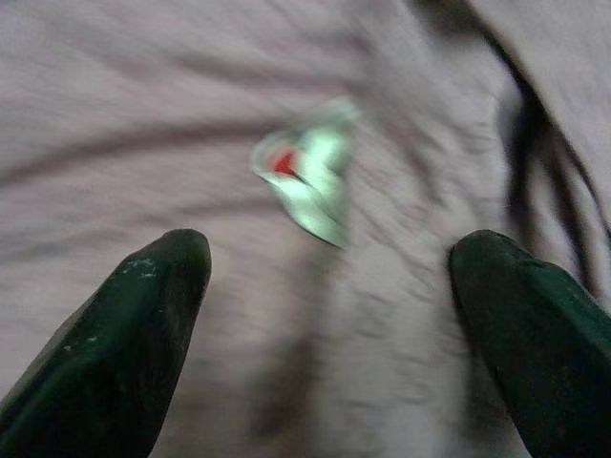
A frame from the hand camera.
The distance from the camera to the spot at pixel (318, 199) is 5.8 in.
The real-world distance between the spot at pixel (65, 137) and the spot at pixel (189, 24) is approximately 2.9 in.
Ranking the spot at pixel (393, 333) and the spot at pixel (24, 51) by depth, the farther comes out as the spot at pixel (24, 51).
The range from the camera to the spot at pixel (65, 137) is 5.6 in.
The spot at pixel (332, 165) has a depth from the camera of 6.0 in.
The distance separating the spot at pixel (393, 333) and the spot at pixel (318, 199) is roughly 2.6 in.
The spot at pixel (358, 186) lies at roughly 4.4 in from the camera.
